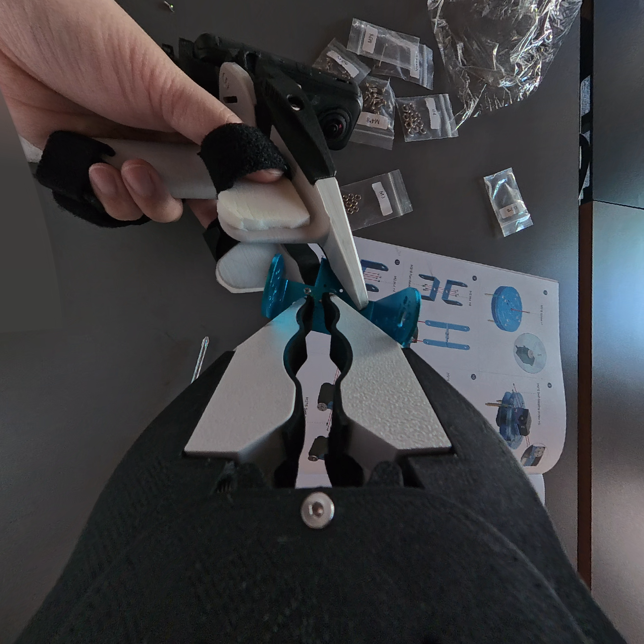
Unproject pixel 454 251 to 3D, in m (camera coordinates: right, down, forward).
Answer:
(0.130, -0.069, 0.264)

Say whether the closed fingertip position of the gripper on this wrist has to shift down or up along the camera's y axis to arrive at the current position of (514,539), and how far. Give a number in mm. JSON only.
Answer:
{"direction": "down", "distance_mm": 53}

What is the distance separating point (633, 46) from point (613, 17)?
0.043 m

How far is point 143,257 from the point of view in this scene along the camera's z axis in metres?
0.202

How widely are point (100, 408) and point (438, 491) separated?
230 mm

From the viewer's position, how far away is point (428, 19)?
259 millimetres

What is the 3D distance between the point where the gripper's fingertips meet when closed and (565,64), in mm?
411

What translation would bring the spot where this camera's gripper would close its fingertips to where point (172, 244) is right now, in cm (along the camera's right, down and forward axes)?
(-11.3, -4.6, 5.3)

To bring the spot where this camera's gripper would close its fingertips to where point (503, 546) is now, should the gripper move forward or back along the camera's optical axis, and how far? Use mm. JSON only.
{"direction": "back", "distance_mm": 108}

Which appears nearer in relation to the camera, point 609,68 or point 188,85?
point 188,85

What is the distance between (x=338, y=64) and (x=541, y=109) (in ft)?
0.748

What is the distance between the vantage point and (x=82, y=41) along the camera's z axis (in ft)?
0.309

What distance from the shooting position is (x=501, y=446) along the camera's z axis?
6.5 centimetres

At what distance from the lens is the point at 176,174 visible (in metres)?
0.135

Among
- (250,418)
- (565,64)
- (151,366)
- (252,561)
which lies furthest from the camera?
(565,64)

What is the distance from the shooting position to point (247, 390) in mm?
80

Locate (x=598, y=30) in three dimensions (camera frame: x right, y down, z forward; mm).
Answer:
(320, -336, 312)

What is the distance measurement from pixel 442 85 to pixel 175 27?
0.236 metres

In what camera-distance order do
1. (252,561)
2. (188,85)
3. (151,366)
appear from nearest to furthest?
(252,561) < (188,85) < (151,366)

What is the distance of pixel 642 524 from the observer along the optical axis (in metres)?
0.316

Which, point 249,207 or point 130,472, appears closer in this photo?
point 130,472

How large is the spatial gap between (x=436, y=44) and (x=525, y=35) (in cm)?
8.8

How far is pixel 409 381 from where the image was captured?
0.083 m

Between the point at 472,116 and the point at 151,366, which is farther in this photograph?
the point at 472,116

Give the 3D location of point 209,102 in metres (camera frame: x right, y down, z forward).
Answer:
(-0.047, -0.091, 0.113)

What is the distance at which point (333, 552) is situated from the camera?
0.045 m
